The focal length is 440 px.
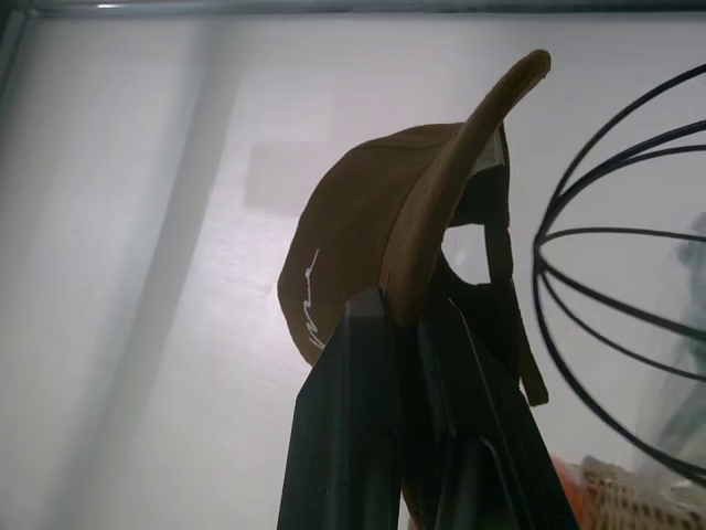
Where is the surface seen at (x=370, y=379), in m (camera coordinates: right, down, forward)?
(0.003, 0.017, 0.066)

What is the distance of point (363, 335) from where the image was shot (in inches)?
2.87

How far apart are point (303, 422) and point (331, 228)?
0.09m

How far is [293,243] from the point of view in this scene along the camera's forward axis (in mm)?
169

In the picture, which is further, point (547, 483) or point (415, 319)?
point (415, 319)

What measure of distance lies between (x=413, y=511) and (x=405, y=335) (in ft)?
0.09

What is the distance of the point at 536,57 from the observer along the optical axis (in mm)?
88

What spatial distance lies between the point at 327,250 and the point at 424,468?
0.305ft

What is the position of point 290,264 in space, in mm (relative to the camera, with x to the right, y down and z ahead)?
(-23, -1, 164)

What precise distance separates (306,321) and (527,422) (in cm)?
10.2

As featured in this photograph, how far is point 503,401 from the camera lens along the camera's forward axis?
0.217 ft

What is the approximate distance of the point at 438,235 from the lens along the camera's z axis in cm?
8.3

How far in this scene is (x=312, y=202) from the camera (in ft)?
0.59

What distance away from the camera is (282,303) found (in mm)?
168

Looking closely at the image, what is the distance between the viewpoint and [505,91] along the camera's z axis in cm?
8.6

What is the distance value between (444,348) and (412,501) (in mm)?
25

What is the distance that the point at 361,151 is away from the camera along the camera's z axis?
184 mm

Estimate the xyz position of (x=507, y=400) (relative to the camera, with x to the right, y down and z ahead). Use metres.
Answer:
(0.024, 0.021, 0.067)
